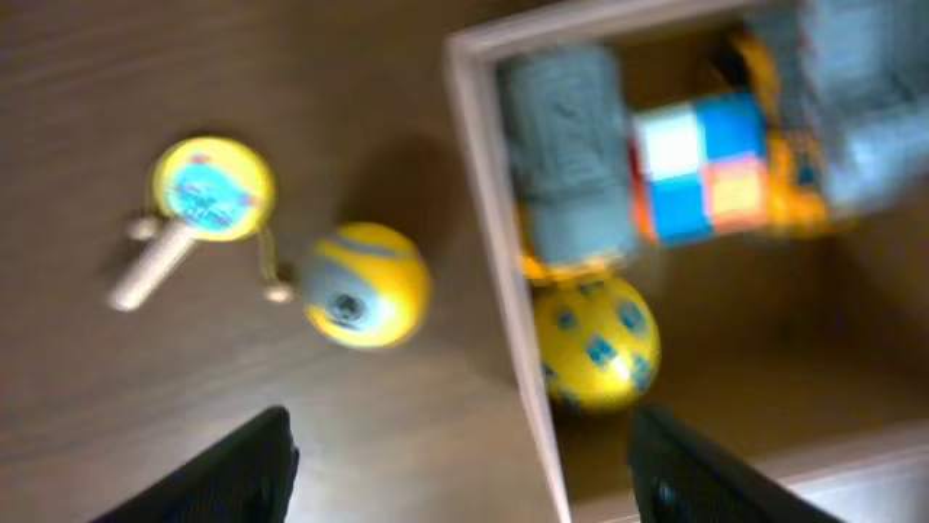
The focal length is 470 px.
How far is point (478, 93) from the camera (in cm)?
14.0
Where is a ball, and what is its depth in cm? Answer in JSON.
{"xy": [366, 282], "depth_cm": 20.3}
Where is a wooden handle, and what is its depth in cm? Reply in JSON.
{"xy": [176, 241], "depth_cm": 23.3}
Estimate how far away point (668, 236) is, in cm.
20.6
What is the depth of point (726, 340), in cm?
27.7
